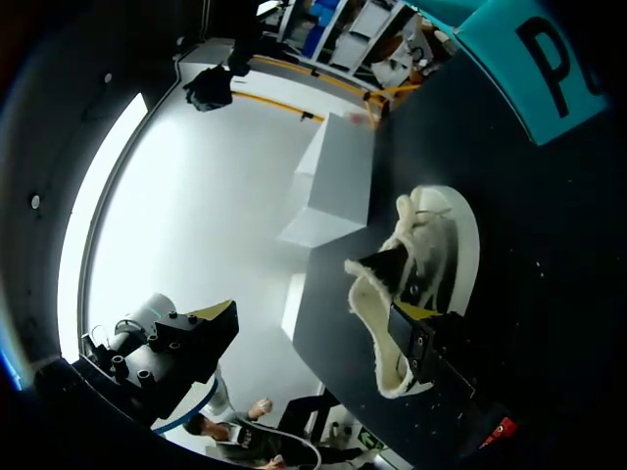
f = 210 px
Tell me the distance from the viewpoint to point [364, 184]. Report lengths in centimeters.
47.5
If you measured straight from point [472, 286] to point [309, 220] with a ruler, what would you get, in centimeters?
37.9
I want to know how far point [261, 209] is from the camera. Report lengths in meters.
1.606
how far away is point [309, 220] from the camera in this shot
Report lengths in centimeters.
49.1
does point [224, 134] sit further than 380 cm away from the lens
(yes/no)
No
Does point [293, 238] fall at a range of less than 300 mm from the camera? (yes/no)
No
